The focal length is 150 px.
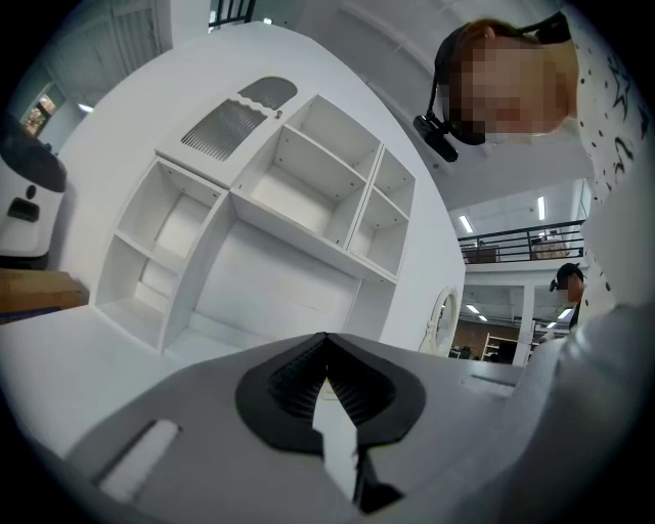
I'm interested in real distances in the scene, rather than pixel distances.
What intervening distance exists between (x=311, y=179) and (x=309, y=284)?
0.49 m

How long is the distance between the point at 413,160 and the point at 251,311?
1788mm

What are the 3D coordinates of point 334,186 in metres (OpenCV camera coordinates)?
(0.034, -0.335, 0.676)

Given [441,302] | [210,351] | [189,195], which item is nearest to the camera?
[210,351]

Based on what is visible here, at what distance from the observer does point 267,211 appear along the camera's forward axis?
0.41 meters

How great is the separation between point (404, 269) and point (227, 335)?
1.07 m

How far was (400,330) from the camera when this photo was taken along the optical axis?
965mm

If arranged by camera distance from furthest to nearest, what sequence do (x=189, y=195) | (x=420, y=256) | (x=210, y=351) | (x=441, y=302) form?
(x=441, y=302) > (x=420, y=256) > (x=189, y=195) > (x=210, y=351)

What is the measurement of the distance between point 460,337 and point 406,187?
8061mm

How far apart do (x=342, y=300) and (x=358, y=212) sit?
0.46 meters

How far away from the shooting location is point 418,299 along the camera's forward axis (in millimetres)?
1079

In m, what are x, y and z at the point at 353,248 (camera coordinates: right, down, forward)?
(0.145, -0.060, 0.830)

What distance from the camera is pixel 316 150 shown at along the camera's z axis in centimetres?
51.1

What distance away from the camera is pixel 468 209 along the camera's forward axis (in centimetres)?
359.3

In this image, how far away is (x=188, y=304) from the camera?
414mm

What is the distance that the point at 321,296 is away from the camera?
73.8cm

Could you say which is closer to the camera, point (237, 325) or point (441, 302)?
point (237, 325)

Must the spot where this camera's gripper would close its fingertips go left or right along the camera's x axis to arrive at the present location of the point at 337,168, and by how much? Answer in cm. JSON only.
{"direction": "right", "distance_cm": 3.3}

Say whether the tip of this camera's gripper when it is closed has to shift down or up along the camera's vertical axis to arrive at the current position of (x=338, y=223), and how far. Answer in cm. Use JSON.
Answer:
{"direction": "up", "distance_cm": 20.5}

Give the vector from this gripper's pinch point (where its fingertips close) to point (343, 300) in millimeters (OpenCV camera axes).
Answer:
(78, 163, 677)

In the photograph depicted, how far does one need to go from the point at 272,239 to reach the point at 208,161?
39.1 cm

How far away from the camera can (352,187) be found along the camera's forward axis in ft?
2.09

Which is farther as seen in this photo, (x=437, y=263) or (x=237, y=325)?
(x=437, y=263)

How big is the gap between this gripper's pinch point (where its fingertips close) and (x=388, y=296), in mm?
586

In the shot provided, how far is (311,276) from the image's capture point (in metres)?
0.72

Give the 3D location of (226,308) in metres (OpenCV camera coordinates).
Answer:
(-0.407, 0.202, 0.550)
